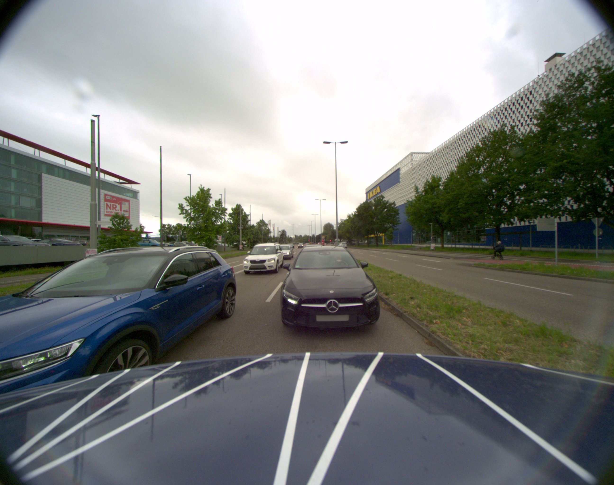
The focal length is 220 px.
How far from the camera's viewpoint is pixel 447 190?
38225mm

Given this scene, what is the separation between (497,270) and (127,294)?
658 inches

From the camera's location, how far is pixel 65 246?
62.3 ft

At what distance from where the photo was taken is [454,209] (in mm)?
31802

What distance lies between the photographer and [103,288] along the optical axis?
11.6ft

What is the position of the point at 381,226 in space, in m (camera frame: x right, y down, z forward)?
(20.65, -4.30, 59.97)

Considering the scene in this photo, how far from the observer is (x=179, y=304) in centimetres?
301

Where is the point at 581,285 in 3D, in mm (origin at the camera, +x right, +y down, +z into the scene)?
(10561, 1676, 8261)

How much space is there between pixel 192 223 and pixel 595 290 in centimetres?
3683

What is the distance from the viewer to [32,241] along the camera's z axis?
17.5m

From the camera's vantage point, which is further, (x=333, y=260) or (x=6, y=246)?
(x=6, y=246)

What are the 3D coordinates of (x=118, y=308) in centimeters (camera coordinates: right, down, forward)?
(-210, 73, 240)

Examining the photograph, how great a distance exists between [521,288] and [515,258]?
1793 cm

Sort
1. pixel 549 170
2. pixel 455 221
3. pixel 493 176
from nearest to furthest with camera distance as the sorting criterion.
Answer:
pixel 549 170 → pixel 493 176 → pixel 455 221

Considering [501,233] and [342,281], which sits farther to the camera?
[501,233]

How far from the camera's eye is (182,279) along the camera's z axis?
11.5 feet

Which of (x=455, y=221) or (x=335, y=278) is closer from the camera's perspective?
(x=335, y=278)

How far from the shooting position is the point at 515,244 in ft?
130

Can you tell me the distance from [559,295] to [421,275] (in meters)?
4.51

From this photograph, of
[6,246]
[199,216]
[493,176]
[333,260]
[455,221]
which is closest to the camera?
[333,260]

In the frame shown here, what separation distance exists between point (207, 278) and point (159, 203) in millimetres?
22089

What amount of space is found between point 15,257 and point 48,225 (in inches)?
2640

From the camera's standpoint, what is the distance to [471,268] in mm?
14052
